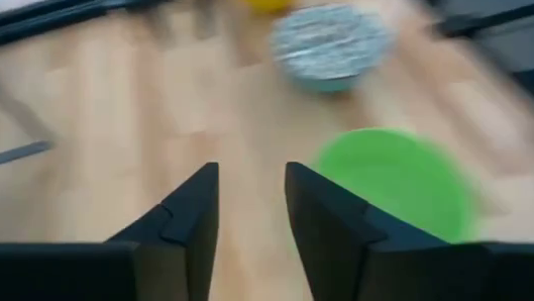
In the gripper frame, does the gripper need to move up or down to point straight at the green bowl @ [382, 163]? down
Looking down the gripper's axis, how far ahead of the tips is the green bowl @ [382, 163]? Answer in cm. 17.4
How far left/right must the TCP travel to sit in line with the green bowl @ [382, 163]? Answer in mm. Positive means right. +135
